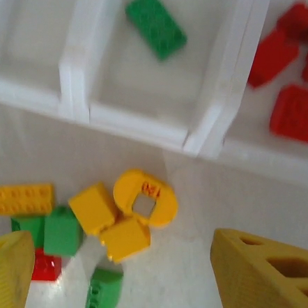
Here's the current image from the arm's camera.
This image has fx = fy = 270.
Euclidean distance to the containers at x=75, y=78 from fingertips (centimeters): 16.0
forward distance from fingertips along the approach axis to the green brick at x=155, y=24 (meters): 0.218
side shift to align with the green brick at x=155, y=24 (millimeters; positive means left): -34
